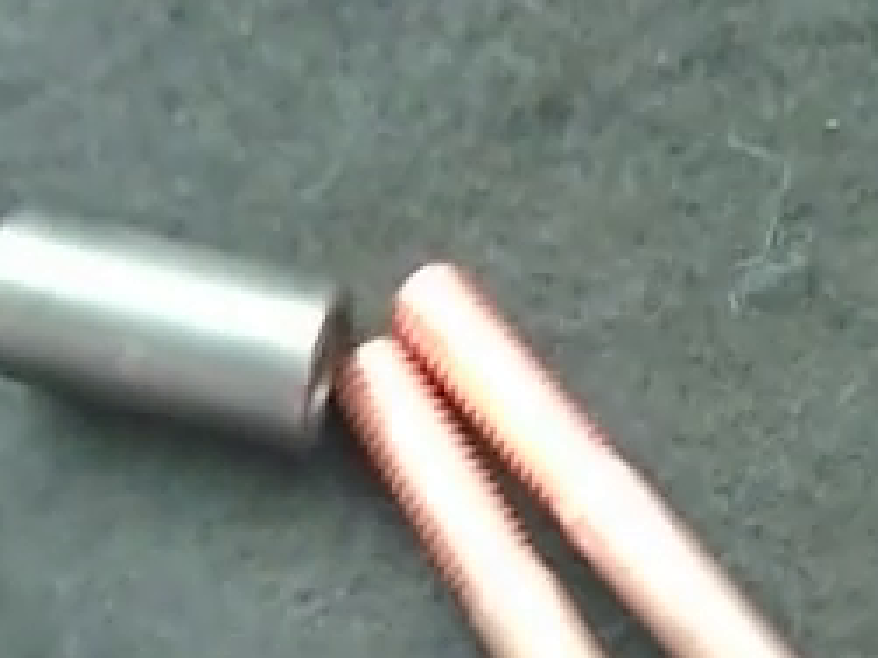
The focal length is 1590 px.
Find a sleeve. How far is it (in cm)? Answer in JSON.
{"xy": [155, 330], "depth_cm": 15.7}
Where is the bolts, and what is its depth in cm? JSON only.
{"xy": [648, 554], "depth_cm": 15.8}
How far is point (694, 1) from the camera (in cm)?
17.1
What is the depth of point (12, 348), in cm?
15.8
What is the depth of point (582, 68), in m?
0.170
